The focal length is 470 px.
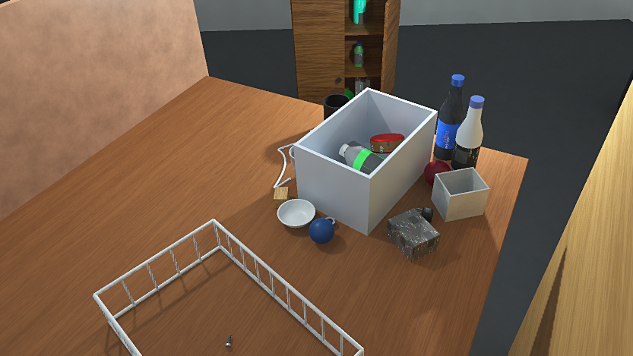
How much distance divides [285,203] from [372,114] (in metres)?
0.346

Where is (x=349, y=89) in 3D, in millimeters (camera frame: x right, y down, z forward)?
(193, -519, 2742)

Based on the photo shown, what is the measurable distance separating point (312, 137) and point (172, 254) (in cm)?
39.5

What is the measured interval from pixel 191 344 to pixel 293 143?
24.70 inches

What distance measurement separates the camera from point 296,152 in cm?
103.7

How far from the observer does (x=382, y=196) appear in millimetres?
1028

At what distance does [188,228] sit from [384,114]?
1.851 ft

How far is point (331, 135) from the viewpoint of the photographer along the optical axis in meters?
1.134

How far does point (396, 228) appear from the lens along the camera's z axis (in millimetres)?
991

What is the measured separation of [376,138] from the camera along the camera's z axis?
1.140 m

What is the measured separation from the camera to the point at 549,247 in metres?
2.134

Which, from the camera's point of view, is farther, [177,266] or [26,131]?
[26,131]

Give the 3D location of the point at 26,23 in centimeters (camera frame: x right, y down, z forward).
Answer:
(-64.5, -34.4, 104.8)

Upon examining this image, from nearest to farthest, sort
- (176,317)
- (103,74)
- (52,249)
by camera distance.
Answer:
(176,317) → (52,249) → (103,74)

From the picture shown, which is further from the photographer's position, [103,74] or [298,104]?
[298,104]

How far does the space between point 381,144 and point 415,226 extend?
0.230m

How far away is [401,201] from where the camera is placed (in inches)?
44.22

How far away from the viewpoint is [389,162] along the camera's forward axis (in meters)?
0.983

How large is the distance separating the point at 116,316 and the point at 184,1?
97.5cm

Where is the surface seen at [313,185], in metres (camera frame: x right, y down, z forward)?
(-0.007, 0.017, 1.066)

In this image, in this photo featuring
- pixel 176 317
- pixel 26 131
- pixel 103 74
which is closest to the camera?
pixel 176 317

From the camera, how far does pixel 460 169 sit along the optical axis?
1080 millimetres

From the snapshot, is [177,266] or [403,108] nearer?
[177,266]
